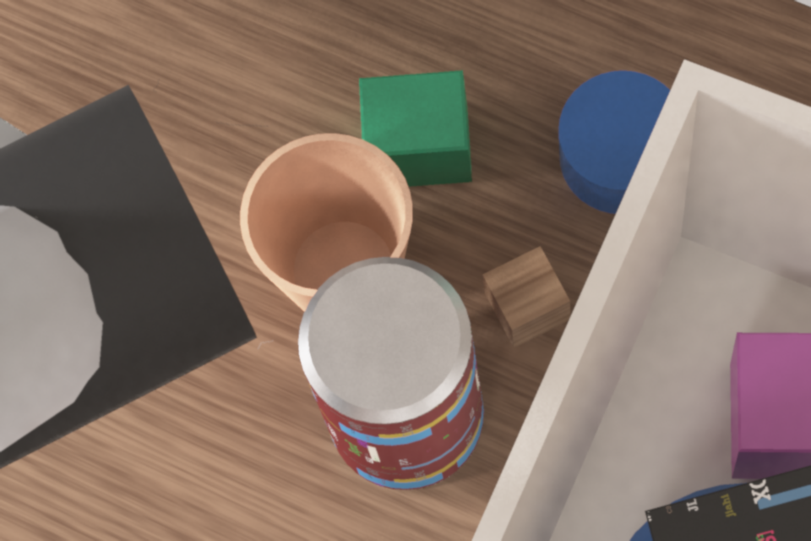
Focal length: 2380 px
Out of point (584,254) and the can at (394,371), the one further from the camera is point (584,254).
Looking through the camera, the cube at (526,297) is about 39 inches away.
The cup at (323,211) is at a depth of 41 inches.
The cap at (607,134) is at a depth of 40 inches.
